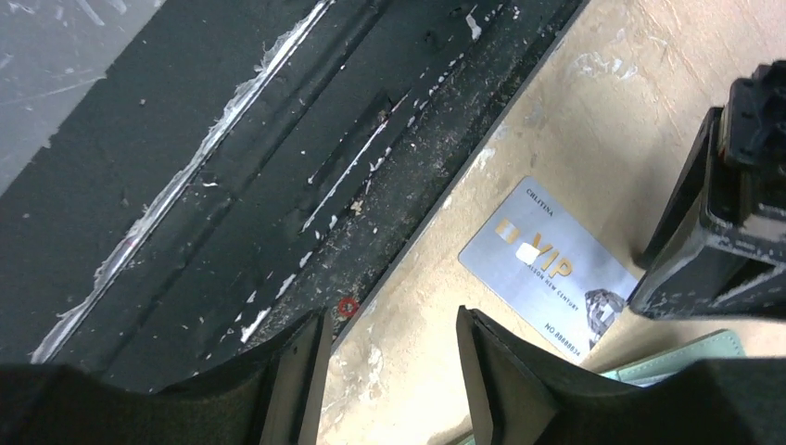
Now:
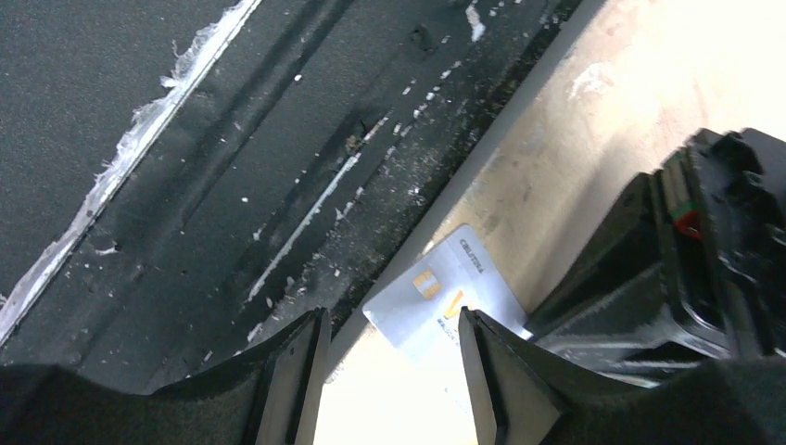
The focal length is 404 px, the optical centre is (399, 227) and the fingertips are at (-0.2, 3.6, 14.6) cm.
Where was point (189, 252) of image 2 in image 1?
[262, 190]
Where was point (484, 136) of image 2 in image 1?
[495, 119]
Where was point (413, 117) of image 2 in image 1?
[428, 94]
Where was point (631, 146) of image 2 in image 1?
[631, 122]
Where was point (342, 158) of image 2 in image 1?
[375, 125]
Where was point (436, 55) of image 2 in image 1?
[444, 49]
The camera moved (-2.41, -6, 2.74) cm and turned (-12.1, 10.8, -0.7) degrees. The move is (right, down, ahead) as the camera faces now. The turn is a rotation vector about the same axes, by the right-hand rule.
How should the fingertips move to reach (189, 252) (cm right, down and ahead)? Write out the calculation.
Same point in image 1: (262, 190)
Lens distortion: small
Without the rotation = (262, 190) rotated by (12.1, -10.8, 0.7) degrees = (162, 91)
Shift in y = 91 − 252 = -161 px
Pixels from centre = 91 − 227 = -136 px
Depth = (focal length × move down − pixels from centre × move ahead) ÷ shift = (404 × (-6) − (-136) × 2.74) ÷ (-161) = (-2424 − (-372.64)) ÷ (-161) = -2051.36 ÷ (-161) = 12.7 cm
Right of the camera = (x − centre x) × depth ÷ focal length = (189 − 399) × 12.7 ÷ 404 = -6.6 cm
Down from the camera = (y − centre y) × depth ÷ focal length = (252 − 227) × 12.7 ÷ 404 = 0.8 cm
From the fingertips = (right, down, depth) − fingertips = (-6.6, 0.8, 12.7) − (-0.2, 3.6, 14.6) = (-6.4, -2.8, -1.9) cm
Between the fingers? no
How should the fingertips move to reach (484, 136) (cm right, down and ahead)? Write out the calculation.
Same point in image 1: (495, 119)
Lens distortion: small
Without the rotation = (495, 119) rotated by (12.1, -10.8, 0.7) degrees = (423, 26)
Shift in y = 26 − 136 = -110 px
Pixels from centre = 26 − 227 = -201 px
Depth = (focal length × move down − pixels from centre × move ahead) ÷ shift = (404 × (-6) − (-201) × 2.74) ÷ (-110) = (-2424 − (-550.74)) ÷ (-110) = -1873.26 ÷ (-110) = 17.0 cm
Right of the camera = (x − centre x) × depth ÷ focal length = (484 − 399) × 17.0 ÷ 404 = 3.6 cm
Down from the camera = (y − centre y) × depth ÷ focal length = (136 − 227) × 17.0 ÷ 404 = -3.8 cm
From the fingertips = (right, down, depth) − fingertips = (3.6, -3.8, 17.0) − (-0.2, 3.6, 14.6) = (3.8, -7.4, 2.4) cm
Between the fingers? no
